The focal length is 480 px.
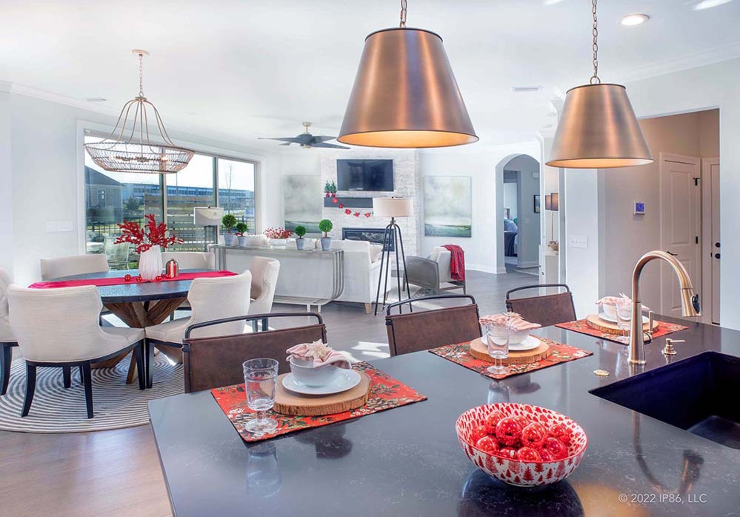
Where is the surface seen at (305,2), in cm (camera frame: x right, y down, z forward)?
(-41, -162, 304)

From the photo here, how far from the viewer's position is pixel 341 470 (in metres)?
0.94

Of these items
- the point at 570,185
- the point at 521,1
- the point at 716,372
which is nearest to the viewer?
the point at 716,372

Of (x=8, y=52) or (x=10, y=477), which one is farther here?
(x=8, y=52)

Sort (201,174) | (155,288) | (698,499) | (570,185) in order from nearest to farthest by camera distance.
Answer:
(698,499)
(155,288)
(570,185)
(201,174)

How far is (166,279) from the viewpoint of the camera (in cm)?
405

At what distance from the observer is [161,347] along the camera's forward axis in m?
3.82

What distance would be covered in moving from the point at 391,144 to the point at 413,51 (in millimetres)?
389

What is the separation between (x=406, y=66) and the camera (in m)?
1.11

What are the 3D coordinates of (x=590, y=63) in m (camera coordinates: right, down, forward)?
(1.99, -1.75, 4.34)

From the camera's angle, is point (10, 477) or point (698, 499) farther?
point (10, 477)

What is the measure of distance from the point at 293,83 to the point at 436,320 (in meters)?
3.80

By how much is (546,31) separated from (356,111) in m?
3.07

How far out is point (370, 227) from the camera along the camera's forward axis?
405 inches

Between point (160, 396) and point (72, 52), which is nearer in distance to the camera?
point (160, 396)

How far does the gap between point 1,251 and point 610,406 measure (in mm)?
5824

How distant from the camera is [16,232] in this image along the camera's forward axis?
5.13 metres

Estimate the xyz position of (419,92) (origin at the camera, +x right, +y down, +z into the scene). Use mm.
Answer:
(112, -376, 1091)

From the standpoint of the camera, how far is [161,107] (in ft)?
20.1

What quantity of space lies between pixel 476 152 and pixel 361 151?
2458 millimetres

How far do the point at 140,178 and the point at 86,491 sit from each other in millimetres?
5840

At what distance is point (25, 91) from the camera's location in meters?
5.16

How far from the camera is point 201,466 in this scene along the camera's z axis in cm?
96
